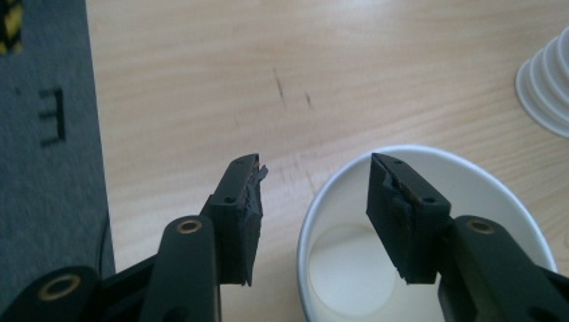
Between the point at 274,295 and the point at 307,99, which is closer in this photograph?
the point at 274,295

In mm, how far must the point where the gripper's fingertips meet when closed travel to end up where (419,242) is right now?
49

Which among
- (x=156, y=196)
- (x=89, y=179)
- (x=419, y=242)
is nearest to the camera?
(x=419, y=242)

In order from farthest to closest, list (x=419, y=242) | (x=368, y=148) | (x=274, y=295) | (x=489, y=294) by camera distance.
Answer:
(x=368, y=148) → (x=274, y=295) → (x=419, y=242) → (x=489, y=294)

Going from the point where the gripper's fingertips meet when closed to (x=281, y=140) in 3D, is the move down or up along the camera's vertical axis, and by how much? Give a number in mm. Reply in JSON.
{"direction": "up", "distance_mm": 24}

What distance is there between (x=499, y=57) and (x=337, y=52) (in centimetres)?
15.5

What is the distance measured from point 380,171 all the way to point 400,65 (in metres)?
0.20

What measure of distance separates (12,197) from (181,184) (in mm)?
1003

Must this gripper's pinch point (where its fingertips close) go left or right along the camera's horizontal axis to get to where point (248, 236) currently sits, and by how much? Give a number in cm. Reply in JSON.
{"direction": "left", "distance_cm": 1.9}

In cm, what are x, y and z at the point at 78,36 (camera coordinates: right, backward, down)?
(-77.0, -107.7, -46.4)

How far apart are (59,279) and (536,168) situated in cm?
30.4

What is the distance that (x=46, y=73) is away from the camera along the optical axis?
102.0 cm

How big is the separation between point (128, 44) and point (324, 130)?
19.4 cm

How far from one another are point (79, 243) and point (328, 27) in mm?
934

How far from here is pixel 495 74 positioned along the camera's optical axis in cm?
26.6

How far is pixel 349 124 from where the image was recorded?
0.793ft

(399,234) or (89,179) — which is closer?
(399,234)

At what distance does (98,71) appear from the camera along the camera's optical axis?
0.827ft

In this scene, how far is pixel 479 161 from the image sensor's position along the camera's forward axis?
0.23 metres

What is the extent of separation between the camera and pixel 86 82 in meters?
1.02

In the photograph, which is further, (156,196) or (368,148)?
(368,148)

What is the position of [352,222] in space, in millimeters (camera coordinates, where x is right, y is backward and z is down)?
(49, -210, 44)

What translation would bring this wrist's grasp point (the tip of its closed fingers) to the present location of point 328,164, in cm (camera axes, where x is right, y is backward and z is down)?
(2.4, -11.4, -0.5)

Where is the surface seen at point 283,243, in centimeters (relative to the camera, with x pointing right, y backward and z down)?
(-0.1, -20.5, 5.8)

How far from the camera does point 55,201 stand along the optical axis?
0.88m

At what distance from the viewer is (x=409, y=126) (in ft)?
0.80

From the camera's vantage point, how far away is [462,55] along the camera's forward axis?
0.27 metres
